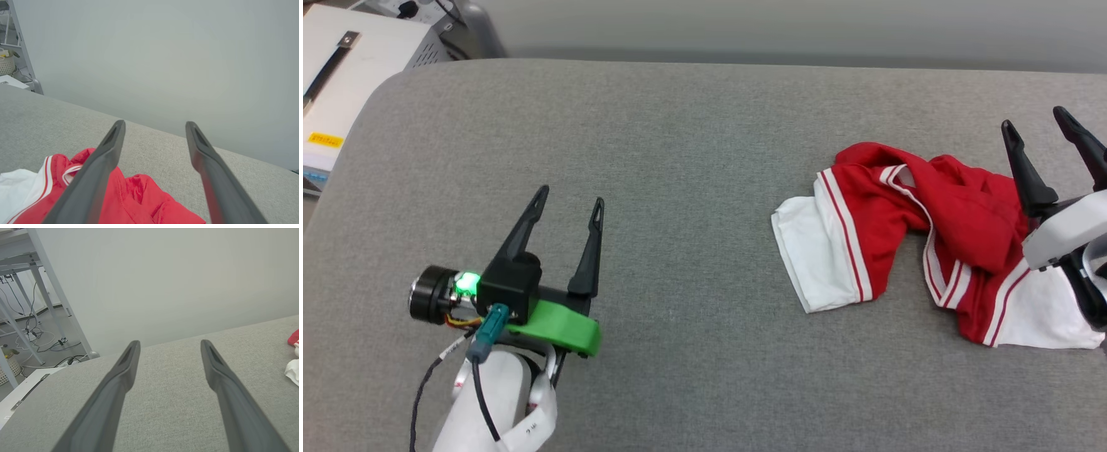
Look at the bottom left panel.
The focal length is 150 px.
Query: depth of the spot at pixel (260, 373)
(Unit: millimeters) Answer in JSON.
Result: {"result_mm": 246}
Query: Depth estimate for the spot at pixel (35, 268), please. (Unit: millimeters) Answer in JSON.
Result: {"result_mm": 1221}
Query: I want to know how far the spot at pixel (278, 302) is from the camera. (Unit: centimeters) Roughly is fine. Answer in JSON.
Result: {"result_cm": 57}
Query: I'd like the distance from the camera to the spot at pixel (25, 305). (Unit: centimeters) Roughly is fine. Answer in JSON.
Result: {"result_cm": 235}
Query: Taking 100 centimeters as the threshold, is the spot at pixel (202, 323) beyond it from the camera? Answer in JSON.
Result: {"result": false}
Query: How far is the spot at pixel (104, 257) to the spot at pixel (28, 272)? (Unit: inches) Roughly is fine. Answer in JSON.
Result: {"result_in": 102}
